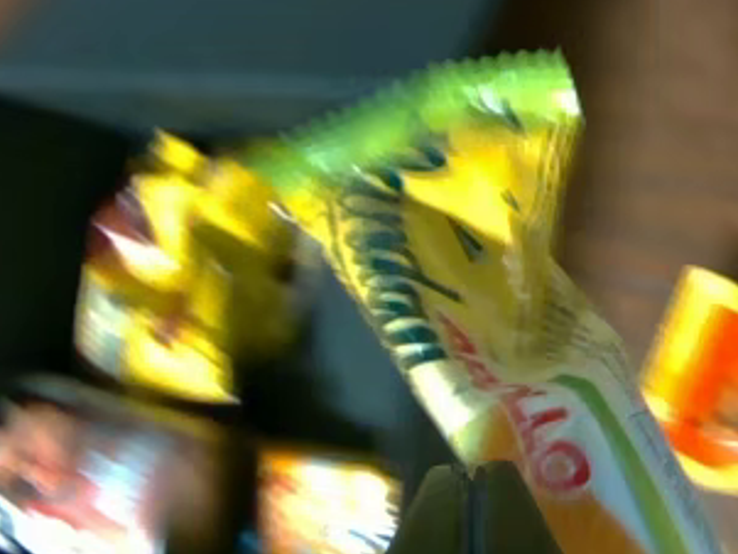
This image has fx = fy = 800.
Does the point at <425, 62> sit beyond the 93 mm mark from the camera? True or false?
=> True
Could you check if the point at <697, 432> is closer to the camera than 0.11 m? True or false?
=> False
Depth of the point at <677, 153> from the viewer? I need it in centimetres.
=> 25.9 cm
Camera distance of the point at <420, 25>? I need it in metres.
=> 0.229 m
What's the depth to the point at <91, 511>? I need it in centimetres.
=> 27.1 cm
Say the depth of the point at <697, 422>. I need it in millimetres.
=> 228 mm
